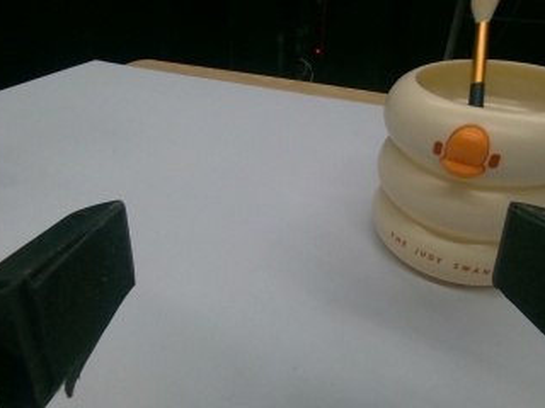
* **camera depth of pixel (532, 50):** 1327mm
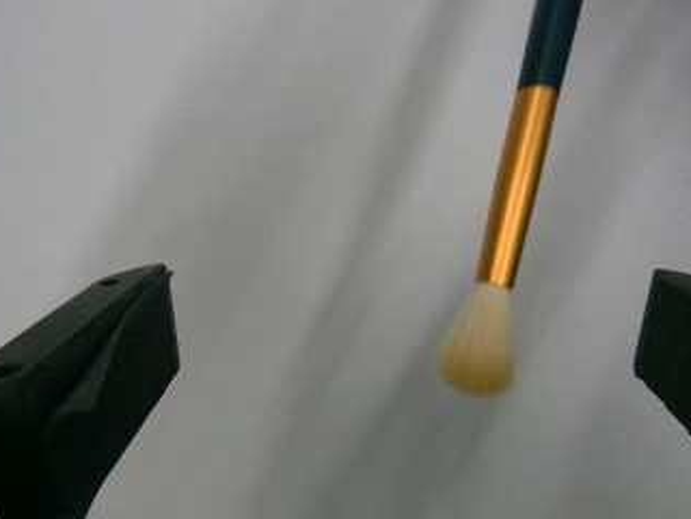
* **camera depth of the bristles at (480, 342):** 149mm
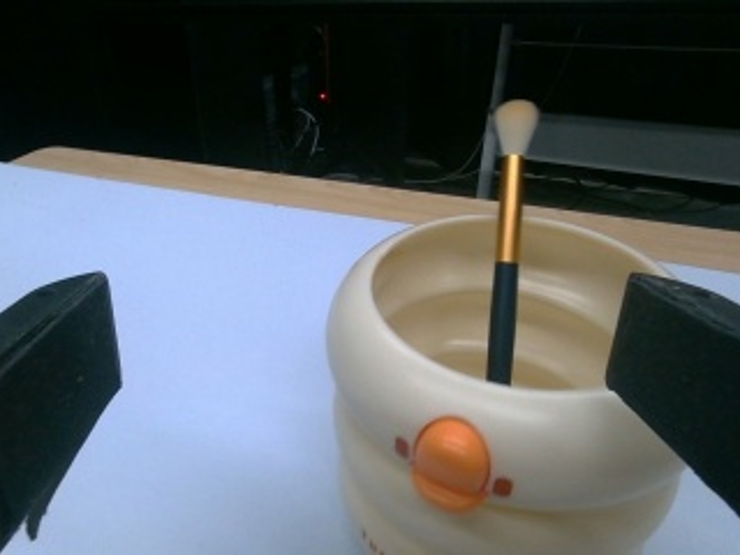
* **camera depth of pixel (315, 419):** 226mm
